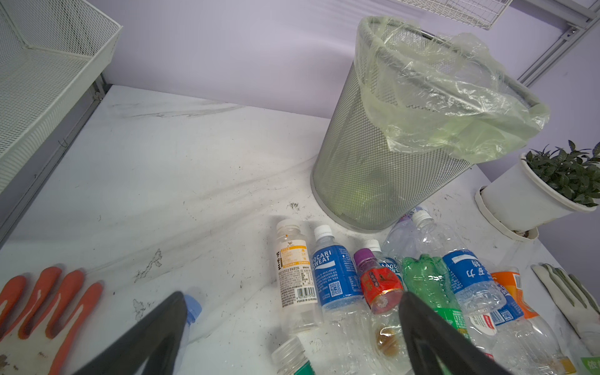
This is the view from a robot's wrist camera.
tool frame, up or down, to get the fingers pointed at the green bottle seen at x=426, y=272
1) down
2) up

1

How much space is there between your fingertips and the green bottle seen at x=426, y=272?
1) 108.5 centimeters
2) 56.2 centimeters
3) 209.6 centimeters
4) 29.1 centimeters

4

